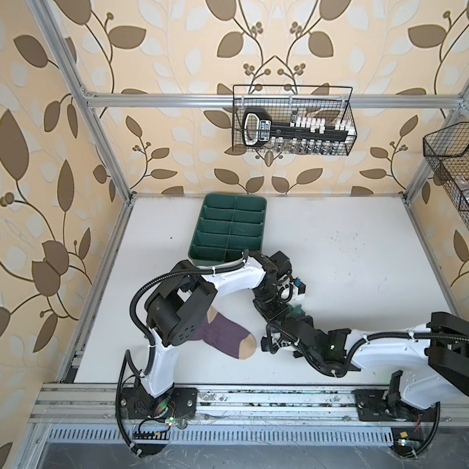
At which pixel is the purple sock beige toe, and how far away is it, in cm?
(226, 334), 86.0 cm
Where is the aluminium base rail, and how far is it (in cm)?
(49, 404), 76.3 cm
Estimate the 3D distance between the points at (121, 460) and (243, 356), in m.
0.359
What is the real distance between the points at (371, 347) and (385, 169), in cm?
81.4
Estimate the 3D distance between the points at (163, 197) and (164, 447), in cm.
84.9
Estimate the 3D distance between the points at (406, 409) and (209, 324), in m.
0.528
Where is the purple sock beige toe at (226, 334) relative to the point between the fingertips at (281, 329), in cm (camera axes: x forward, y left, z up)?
0.3, 16.1, -1.8
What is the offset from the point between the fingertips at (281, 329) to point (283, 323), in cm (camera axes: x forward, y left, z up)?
-1.6, -0.4, 2.2
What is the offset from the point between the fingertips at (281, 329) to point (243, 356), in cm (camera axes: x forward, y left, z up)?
-3.0, 11.0, -6.6
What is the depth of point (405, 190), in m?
1.241
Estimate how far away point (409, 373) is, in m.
0.634
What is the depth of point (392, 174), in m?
1.181
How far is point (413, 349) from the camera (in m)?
0.484
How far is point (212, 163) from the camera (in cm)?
114.0
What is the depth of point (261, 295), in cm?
76.4
